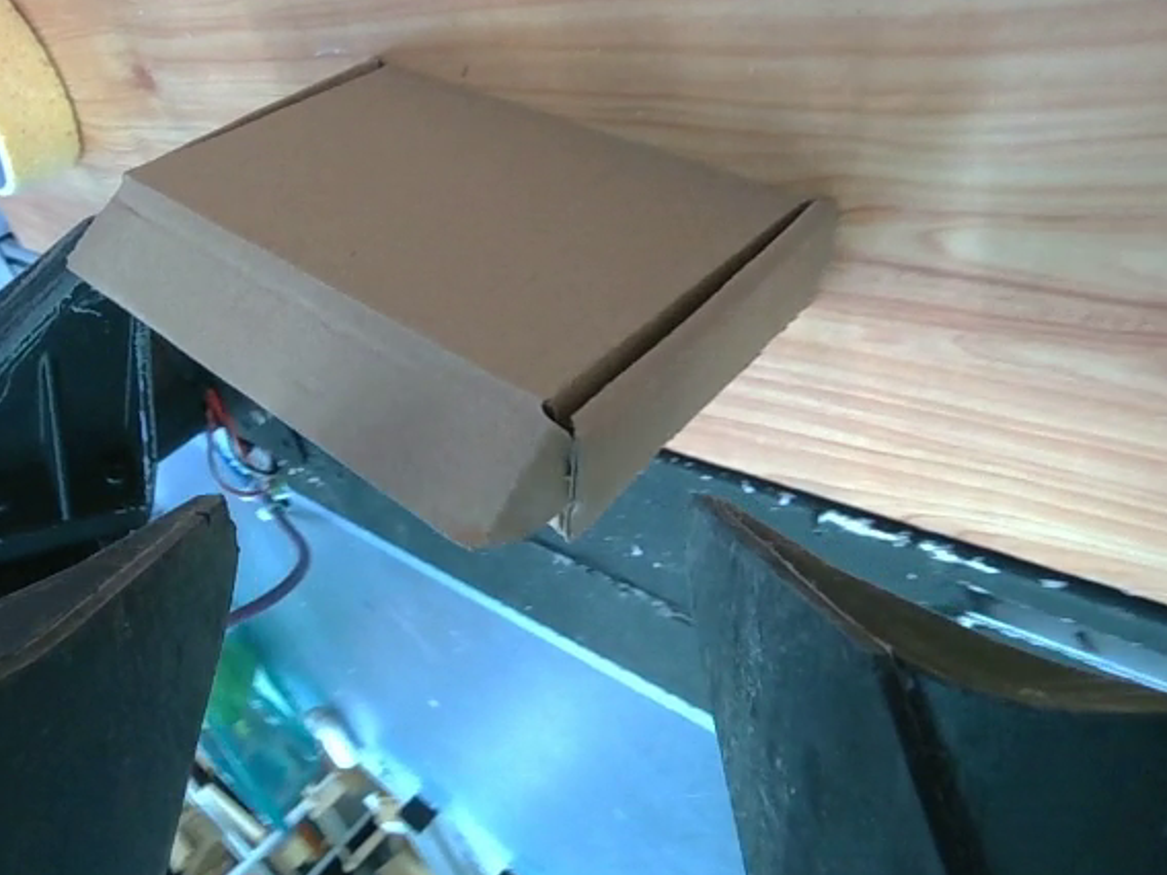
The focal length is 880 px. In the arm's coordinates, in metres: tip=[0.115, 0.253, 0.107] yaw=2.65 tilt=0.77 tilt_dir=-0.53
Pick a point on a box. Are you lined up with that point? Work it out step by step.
Box: at (483, 288)
Where the gripper would land if it went straight down: (736, 253)
Offset right in the image ≈ -0.015 m
Offset up in the image ≈ 0.022 m, ignoring height (the point only appears below the landing spot because of the viewpoint)
Image right, in the arm's axes = (cos(yaw), sin(yaw)) = (cos(2.65), sin(2.65)) = (-0.882, 0.472)
Image up, in the arm's axes = (-sin(yaw), cos(yaw)) = (-0.472, -0.882)
Move = offset right · image right + offset up · image up = -0.015 · (-0.882, 0.472) + 0.022 · (-0.472, -0.882) = (0.003, -0.026) m
Target = tip + move = (0.115, 0.253) + (0.003, -0.026) = (0.118, 0.227) m
Length of the move = √(0.003² + (-0.026)²) = 0.026 m
Lined up (within 0.02 m)? 0.026 ≥ 0.02, so no
